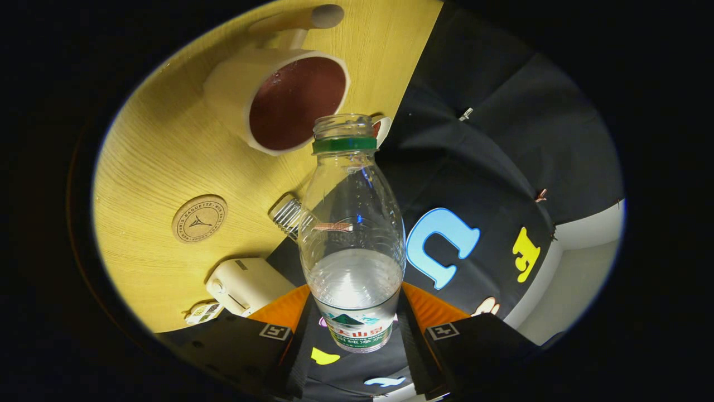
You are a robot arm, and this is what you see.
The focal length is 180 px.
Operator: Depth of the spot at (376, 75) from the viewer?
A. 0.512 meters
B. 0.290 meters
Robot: B.
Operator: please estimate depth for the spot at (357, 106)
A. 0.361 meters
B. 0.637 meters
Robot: A.
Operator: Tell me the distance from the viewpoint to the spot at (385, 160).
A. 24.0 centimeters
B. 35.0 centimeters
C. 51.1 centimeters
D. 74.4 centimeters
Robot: D.
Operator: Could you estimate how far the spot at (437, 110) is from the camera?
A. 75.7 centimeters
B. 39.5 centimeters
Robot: A.
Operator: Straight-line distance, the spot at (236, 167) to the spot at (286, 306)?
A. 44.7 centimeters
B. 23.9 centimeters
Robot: B.
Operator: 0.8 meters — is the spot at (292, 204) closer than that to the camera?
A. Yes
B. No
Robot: A.
